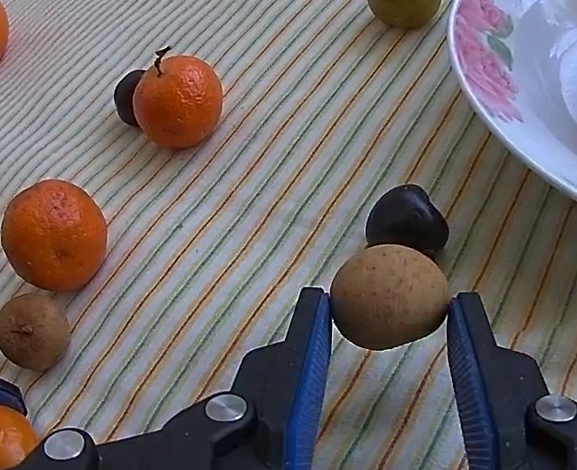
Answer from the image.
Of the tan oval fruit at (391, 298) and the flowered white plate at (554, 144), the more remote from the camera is the flowered white plate.
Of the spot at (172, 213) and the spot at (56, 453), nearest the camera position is the spot at (56, 453).
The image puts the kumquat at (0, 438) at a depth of 125 mm.
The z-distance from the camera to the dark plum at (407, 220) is 152 mm.
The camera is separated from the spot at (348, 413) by 138 mm.
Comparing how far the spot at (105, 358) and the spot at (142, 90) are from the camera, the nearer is the spot at (105, 358).
